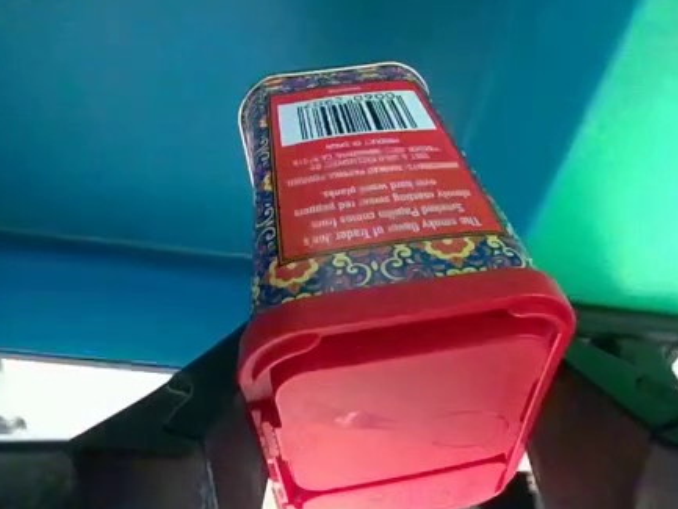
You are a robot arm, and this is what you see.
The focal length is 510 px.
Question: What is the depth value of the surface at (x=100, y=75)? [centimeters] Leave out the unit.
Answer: 20.4

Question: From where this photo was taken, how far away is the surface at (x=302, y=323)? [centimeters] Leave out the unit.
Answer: 6.5

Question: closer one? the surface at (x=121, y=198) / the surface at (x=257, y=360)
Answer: surface at (x=257, y=360)

